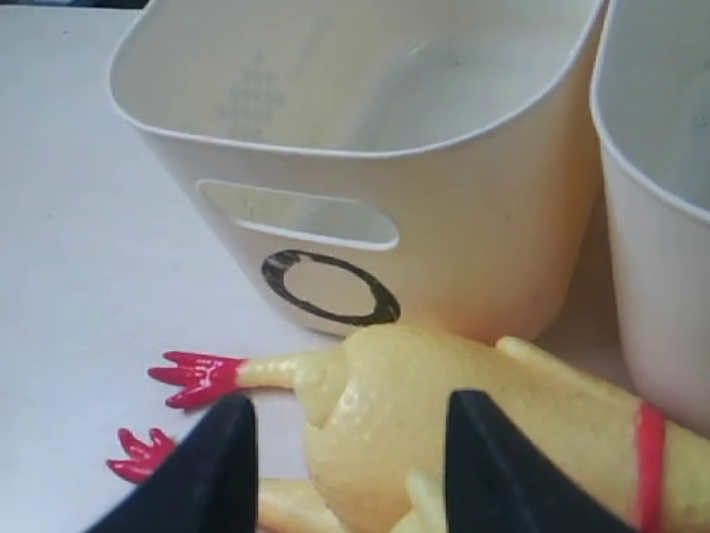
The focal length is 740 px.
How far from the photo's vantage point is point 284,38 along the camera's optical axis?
38.0 centimetres

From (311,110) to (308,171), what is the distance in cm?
18.9

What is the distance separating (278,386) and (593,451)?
6.00 inches

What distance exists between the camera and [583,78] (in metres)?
0.219

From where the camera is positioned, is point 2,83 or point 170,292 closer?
point 170,292

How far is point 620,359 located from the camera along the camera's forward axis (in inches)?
12.12

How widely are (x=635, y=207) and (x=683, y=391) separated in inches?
3.33

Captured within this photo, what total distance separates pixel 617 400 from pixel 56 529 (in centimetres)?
24.6

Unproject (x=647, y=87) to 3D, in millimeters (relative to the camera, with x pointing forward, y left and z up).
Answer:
(274, -108, 66)

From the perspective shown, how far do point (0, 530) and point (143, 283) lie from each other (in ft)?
0.453

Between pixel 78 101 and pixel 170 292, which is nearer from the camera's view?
pixel 170 292

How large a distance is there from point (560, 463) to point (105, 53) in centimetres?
48.8

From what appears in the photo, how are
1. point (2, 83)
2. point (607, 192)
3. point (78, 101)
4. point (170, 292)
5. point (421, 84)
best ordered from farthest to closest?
point (2, 83) > point (78, 101) > point (421, 84) > point (170, 292) > point (607, 192)

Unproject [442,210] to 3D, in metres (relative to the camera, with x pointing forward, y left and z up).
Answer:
(0.231, -0.027, 0.017)

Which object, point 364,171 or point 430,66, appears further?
point 430,66

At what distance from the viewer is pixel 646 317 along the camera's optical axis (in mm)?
235

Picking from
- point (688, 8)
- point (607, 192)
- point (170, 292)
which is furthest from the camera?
point (170, 292)

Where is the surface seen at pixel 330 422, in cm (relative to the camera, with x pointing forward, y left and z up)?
(24.8, 0.8, -5.2)

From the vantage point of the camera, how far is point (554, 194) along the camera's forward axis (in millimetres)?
251

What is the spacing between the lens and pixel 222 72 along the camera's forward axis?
0.343 metres

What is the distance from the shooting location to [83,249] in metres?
0.442

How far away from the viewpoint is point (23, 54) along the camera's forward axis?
2.005ft

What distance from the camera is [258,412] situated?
0.340 meters
